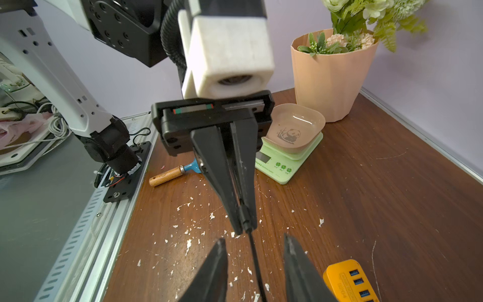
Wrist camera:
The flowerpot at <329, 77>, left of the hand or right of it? right
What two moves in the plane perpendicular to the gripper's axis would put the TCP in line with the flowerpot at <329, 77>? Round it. 0.17 m right and 0.06 m up
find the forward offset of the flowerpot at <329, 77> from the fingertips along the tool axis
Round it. 0.36 m
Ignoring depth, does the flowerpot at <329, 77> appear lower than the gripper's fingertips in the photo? no
